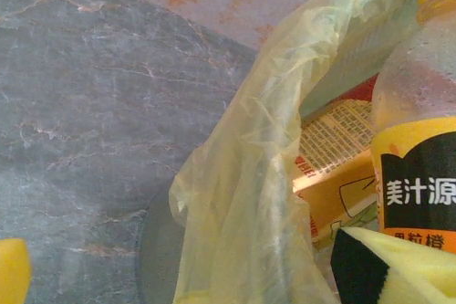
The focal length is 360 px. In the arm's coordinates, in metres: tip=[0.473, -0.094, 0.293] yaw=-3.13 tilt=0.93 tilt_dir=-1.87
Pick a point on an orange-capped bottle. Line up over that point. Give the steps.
Orange-capped bottle: pixel (426, 123)
Where the gripper would land: (73, 265)
Offset right in the image ≈ 0.086 m
Offset up in the image ≈ 0.040 m
Image right, in the arm's axes = (cos(yaw), sin(yaw)) = (cos(-3.13), sin(-3.13)) = (-1.000, -0.012)
Image up, in the arm's axes = (-sin(yaw), cos(yaw)) = (0.012, -1.000)
Move = offset right × image right + offset up × image up = 0.086 × (-1.000, -0.012) + 0.040 × (0.012, -1.000) = (-0.086, -0.041) m
Target = tip + move = (0.473, -0.094) + (-0.086, -0.041) = (0.387, -0.135) m
Distance to move = √((-0.086)² + (-0.041)²) = 0.095 m
Lined up before the move (within 0.02 m)? 0.095 ≥ 0.02, so no
